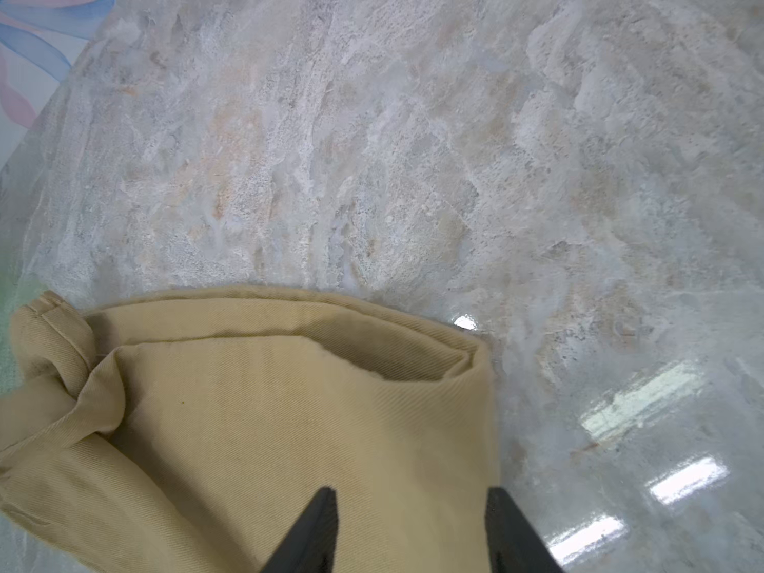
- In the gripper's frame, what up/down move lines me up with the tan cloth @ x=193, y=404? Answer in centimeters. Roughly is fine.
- Down: 9 centimeters.
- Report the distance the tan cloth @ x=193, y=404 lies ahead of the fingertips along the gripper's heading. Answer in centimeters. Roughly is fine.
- ~14 centimeters.
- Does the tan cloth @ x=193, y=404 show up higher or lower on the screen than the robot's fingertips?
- Higher.
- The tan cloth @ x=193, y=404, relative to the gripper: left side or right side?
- Left.
